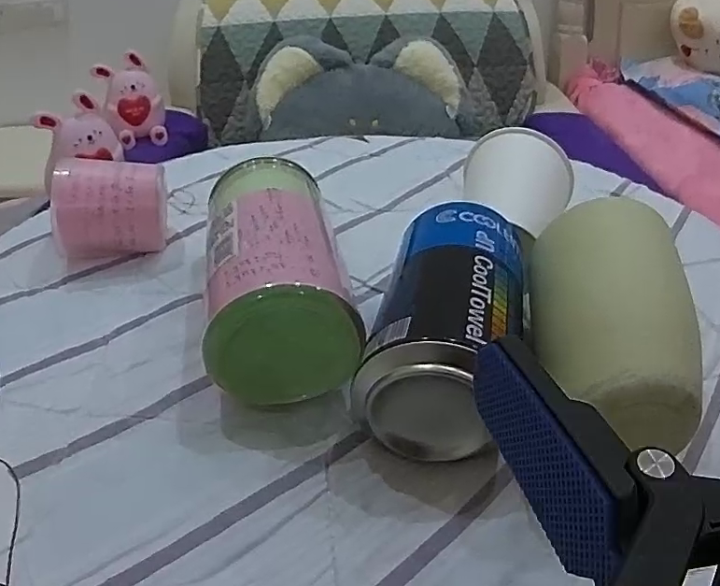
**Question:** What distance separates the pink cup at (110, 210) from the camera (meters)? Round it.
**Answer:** 0.32 m

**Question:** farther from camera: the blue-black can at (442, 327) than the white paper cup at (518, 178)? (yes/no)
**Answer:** no

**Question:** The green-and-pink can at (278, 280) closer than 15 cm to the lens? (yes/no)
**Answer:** no

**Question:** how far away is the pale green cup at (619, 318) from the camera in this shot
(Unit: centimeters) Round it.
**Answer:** 20 cm

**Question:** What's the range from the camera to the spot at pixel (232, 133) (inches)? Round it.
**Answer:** 40 in

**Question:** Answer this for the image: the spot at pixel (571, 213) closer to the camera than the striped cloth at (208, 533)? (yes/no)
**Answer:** no

